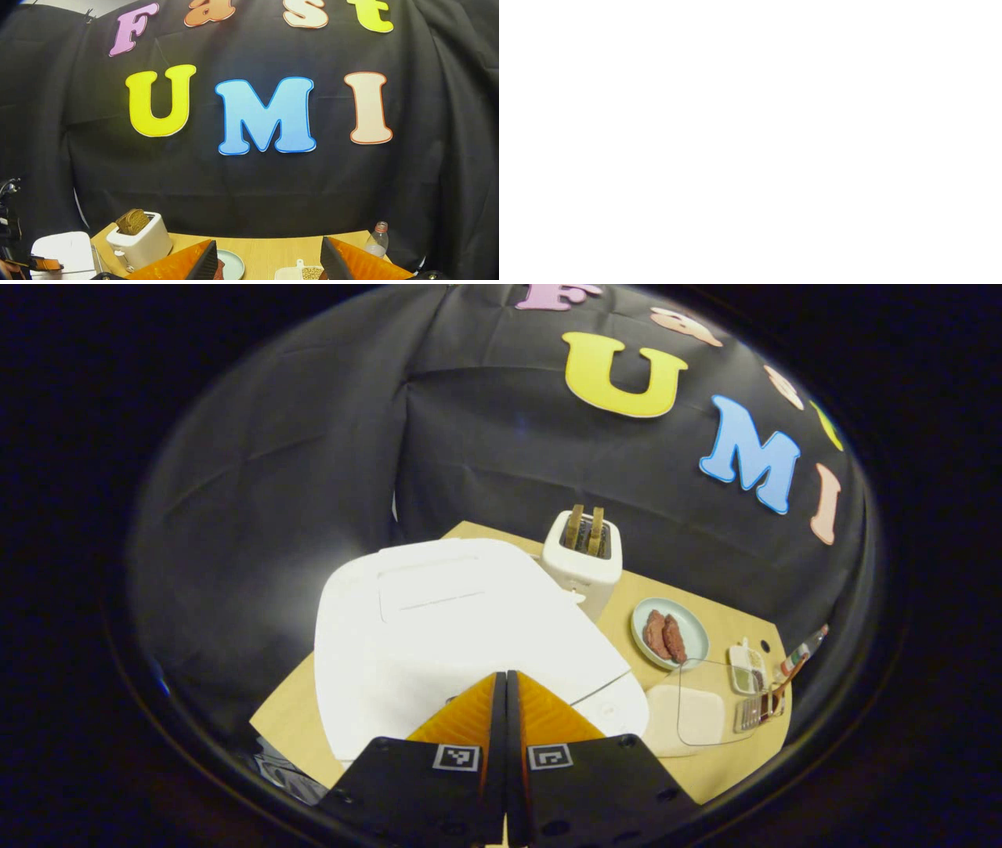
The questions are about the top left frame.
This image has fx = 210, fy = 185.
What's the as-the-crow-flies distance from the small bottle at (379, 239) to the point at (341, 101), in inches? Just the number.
21.6
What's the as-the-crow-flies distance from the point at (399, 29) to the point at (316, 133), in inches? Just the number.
29.2
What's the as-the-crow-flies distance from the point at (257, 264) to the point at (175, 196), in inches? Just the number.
17.2
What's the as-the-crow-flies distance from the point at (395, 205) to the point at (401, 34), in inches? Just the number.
35.0
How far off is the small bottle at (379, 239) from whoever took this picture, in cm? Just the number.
36.9
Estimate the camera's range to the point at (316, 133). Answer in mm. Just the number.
717
